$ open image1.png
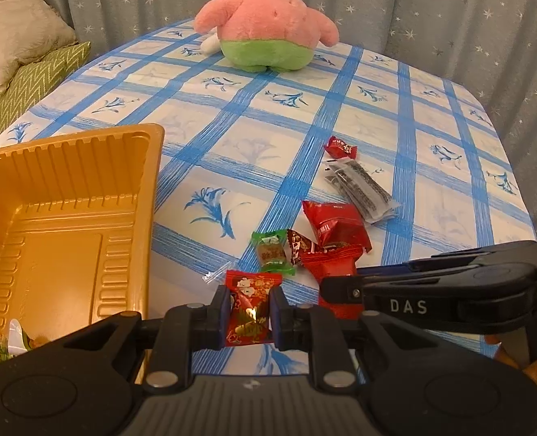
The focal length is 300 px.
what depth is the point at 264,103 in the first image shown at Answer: 399 mm.
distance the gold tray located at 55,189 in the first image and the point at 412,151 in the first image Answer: 430 mm.
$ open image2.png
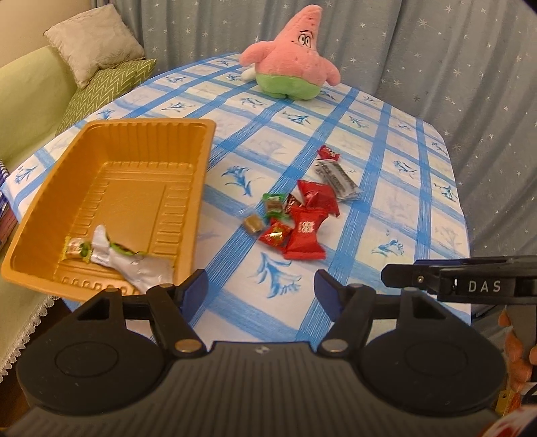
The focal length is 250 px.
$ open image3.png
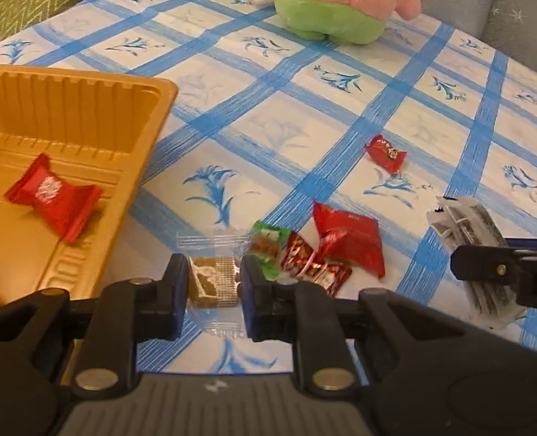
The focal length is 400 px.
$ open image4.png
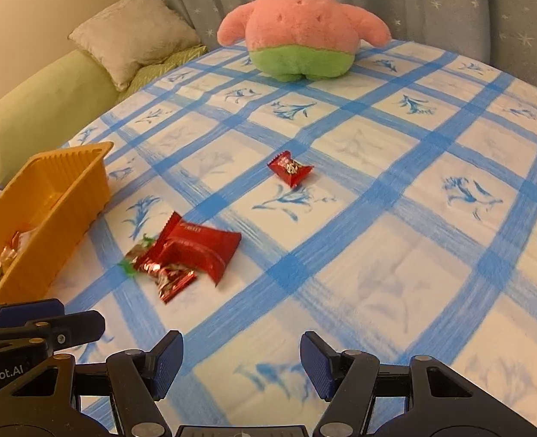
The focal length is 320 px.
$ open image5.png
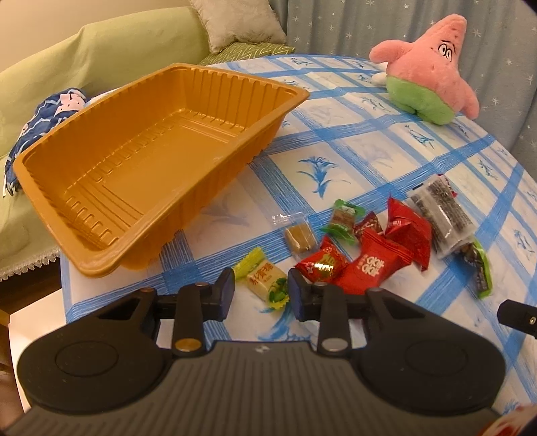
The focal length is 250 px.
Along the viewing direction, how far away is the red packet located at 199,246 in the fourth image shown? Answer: 240 mm.
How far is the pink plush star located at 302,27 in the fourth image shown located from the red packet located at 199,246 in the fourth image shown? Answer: 320 mm.
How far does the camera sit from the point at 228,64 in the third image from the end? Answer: 445 mm.
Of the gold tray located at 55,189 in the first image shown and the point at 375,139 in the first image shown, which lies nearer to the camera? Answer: The gold tray located at 55,189 in the first image shown.
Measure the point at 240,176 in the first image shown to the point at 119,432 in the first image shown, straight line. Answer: 280 mm.
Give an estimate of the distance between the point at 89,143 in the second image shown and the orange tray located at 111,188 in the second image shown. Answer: 83 mm.
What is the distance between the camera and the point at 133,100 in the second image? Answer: 485 mm.
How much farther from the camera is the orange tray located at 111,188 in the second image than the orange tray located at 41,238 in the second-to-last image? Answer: 51 mm.
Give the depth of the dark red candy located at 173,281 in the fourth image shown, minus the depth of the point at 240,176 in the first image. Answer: -62 mm.
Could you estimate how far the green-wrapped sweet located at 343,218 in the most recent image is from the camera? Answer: 203 mm.
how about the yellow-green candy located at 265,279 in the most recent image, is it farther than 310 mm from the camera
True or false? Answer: False.
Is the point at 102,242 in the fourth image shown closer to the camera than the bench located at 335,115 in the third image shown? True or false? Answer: True.
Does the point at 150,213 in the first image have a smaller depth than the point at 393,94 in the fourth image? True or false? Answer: True.
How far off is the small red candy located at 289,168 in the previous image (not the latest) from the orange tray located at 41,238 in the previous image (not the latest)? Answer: 254 mm.
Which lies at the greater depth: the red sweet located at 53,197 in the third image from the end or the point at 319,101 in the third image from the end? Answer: The point at 319,101 in the third image from the end.
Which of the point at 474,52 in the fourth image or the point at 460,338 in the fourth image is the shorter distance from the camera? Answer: The point at 460,338 in the fourth image.
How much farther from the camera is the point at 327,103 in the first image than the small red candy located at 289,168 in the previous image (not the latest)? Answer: 116 mm.
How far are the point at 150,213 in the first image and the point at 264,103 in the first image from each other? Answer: 274 mm.
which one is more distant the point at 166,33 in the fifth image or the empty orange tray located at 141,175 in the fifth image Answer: The point at 166,33 in the fifth image.
